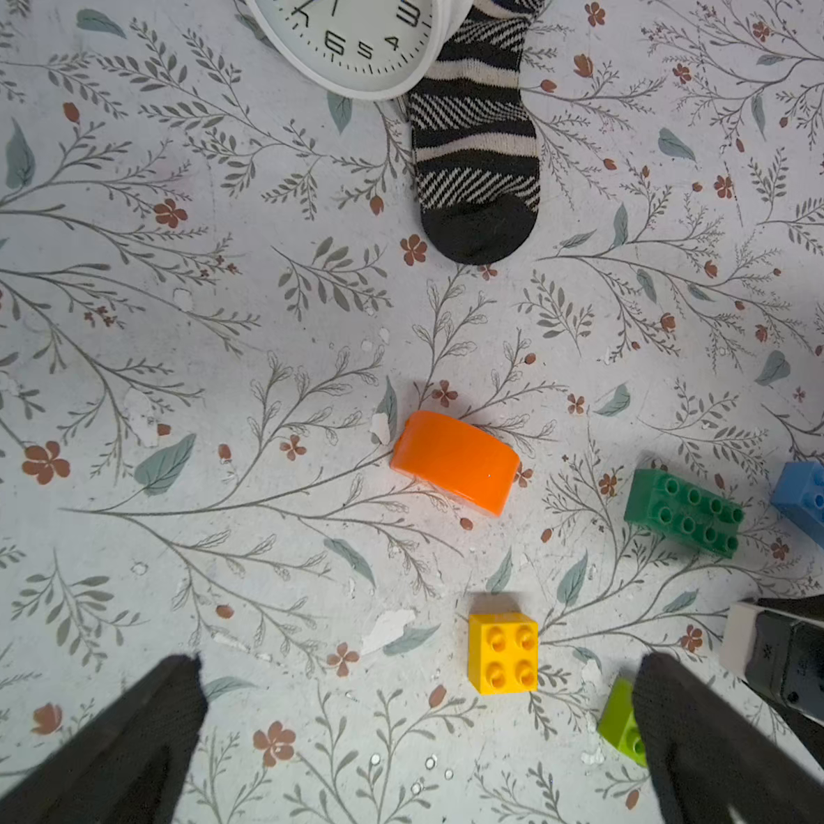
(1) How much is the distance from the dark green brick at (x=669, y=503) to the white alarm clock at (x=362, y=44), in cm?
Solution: 28.5 cm.
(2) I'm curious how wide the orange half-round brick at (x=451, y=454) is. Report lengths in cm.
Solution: 3.2 cm.
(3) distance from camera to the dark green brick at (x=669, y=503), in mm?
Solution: 272 mm.
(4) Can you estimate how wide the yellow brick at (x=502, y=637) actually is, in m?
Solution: 0.036 m.
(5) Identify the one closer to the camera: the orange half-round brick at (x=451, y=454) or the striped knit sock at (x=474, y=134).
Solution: The orange half-round brick.
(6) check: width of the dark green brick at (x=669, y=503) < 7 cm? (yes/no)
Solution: Yes.
